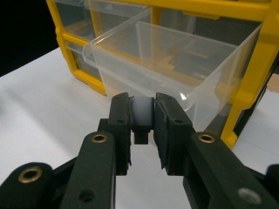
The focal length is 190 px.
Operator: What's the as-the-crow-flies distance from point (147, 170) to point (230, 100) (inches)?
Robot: About 6.1 inches apart.
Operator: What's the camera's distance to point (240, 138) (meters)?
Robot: Its depth is about 0.318 meters.
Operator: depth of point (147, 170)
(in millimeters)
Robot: Roughly 290 millimeters from the viewpoint.
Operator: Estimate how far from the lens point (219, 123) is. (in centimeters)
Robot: Estimated at 26.0 centimeters.
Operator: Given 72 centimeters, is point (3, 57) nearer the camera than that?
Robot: No
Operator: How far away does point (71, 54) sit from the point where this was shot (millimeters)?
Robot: Close to 437 millimeters.
